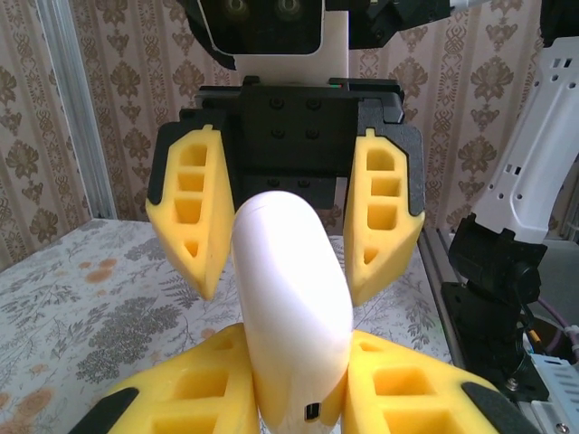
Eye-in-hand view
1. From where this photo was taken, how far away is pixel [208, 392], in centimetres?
Roughly 7.0 cm.
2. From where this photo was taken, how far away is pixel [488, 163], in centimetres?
Roughly 66.0 cm.
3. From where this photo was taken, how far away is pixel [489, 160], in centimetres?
Roughly 65.8 cm.
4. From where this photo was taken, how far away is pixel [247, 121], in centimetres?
Roughly 16.0 cm.
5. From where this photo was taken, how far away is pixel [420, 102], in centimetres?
Roughly 64.2 cm.
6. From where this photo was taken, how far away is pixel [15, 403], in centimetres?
Roughly 36.1 cm.
